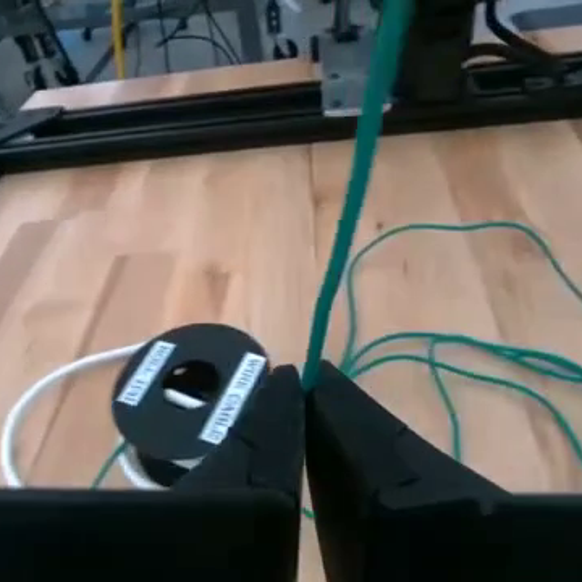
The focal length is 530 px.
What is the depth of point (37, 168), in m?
0.444
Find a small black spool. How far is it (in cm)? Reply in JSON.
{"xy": [191, 379], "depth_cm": 22.5}
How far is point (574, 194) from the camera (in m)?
0.321
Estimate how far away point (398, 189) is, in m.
0.352
